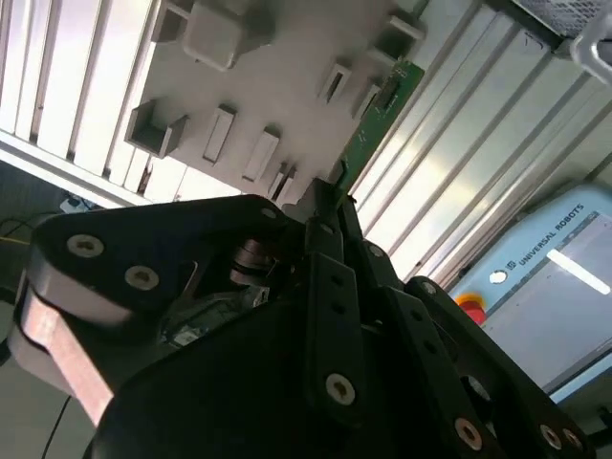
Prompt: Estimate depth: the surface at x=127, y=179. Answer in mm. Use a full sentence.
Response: By my estimate, the surface at x=127, y=179 is 410 mm from the camera.

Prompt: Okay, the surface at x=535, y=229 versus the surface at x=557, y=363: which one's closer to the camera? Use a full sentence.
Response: Of the surface at x=535, y=229 and the surface at x=557, y=363, nearest the camera position is the surface at x=535, y=229.

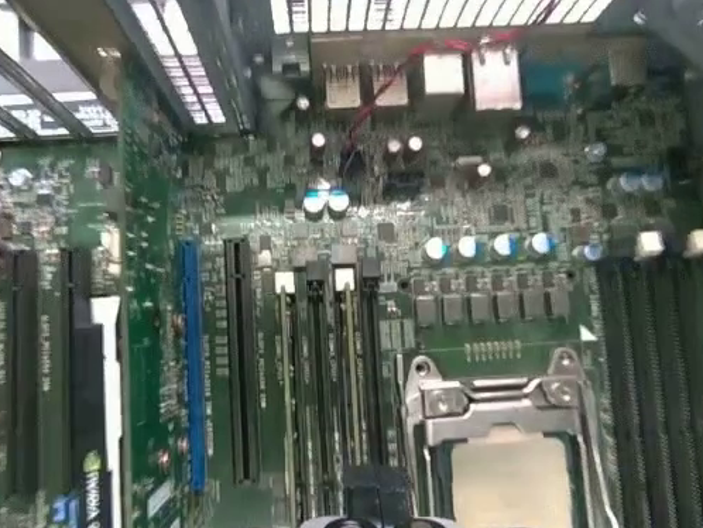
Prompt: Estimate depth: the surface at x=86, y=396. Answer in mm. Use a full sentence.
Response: By my estimate, the surface at x=86, y=396 is 139 mm from the camera.

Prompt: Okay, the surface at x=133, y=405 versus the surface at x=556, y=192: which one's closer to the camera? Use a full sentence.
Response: Of the surface at x=133, y=405 and the surface at x=556, y=192, nearest the camera position is the surface at x=133, y=405.

